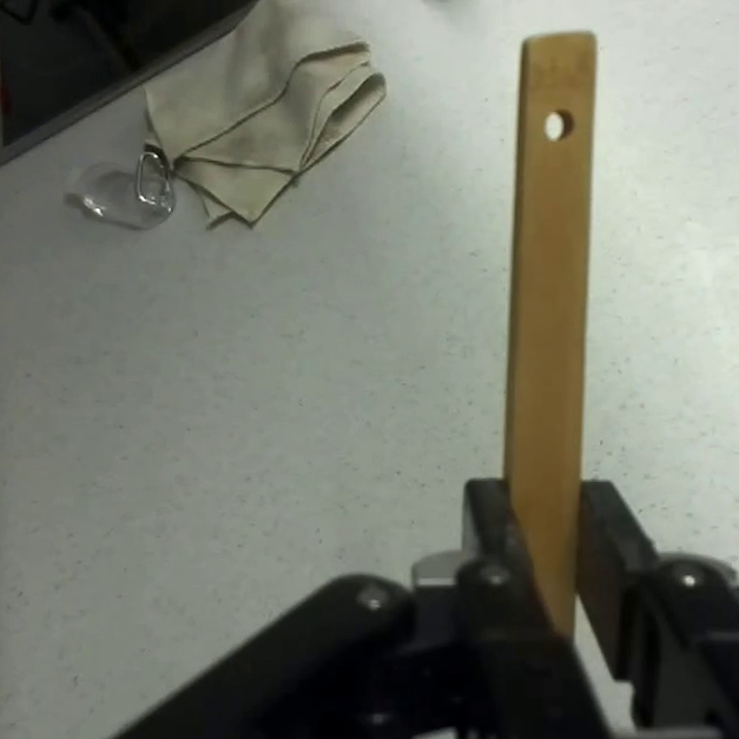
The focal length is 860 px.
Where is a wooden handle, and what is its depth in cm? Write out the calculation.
Pixel: (554, 154)
Endpoints: (509, 331), (583, 334)
Apparent size = sqrt((583 - 509)**2 + (334 - 331)**2) = 74 px
Real size ~ 1.3 cm
Distance = focal length * real size / apparent size = 860 * 1.3 / 74 = 15.1 cm
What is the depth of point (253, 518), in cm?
42.3
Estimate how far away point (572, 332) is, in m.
0.16
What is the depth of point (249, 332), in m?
0.49
